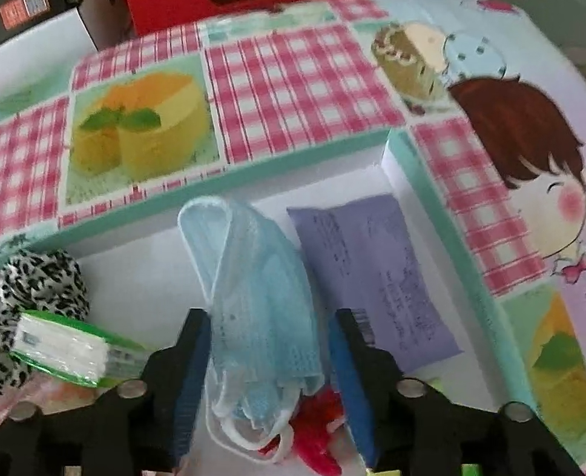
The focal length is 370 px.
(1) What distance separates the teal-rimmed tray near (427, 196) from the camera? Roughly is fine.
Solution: Approximately 7 inches
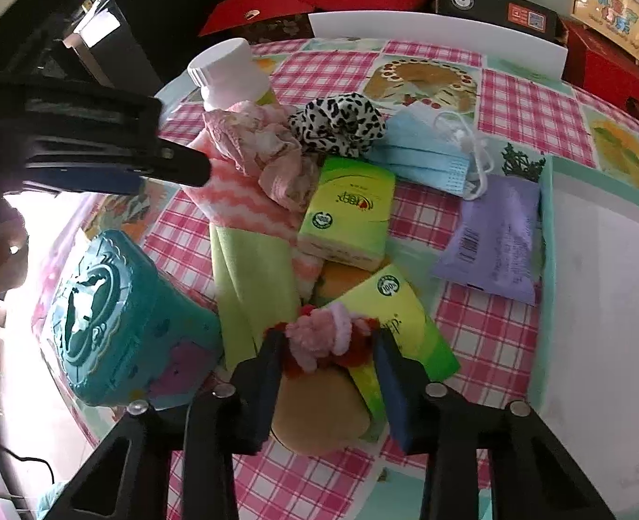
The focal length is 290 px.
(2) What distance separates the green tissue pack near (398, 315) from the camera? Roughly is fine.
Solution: Approximately 5 inches
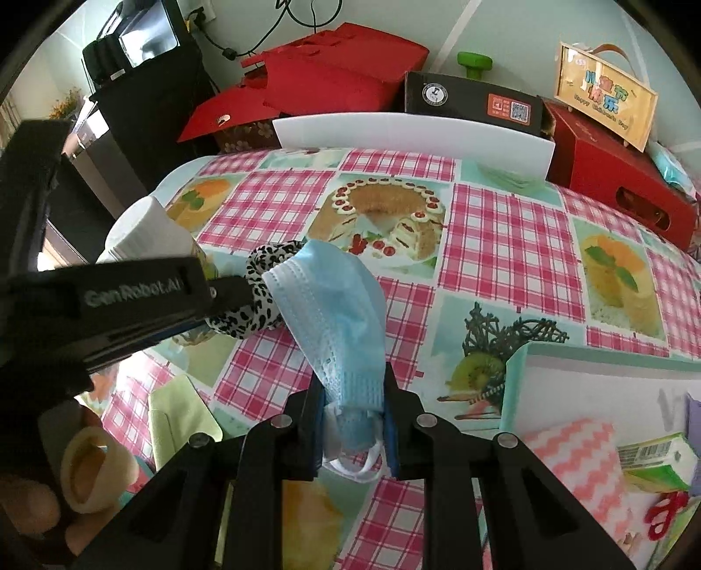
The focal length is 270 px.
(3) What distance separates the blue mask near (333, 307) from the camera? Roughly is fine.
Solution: Approximately 4 inches
